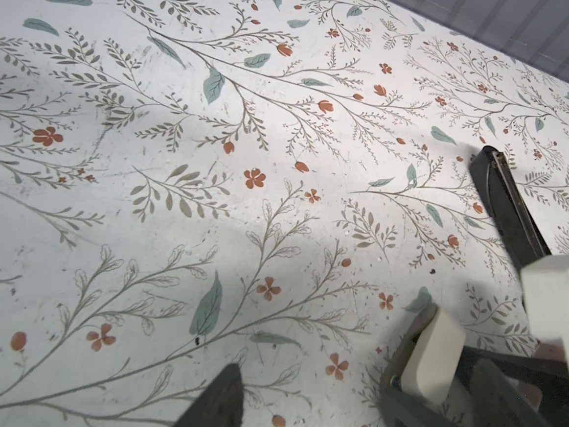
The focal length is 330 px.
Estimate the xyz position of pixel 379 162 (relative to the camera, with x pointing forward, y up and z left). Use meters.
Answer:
(0.291, 0.044, -0.089)

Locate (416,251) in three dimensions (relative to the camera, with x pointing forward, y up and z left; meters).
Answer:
(0.256, -0.029, -0.108)

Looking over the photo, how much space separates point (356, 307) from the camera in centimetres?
22.7

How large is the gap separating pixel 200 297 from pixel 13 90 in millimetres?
181

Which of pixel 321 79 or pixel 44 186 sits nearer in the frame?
pixel 44 186

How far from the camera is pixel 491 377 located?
0.077m

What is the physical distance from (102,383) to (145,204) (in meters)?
0.095

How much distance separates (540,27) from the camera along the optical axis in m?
0.437

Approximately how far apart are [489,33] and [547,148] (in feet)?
0.753

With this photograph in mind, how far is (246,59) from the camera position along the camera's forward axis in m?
0.316

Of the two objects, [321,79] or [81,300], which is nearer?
[81,300]

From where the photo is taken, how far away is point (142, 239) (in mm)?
226

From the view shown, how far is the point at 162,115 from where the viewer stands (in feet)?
0.885

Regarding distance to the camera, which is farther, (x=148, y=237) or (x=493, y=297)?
(x=493, y=297)

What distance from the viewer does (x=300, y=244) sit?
0.791ft

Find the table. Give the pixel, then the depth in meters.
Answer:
(141, 203), 0.237 meters

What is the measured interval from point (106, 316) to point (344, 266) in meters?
0.141

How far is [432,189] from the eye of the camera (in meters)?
0.288
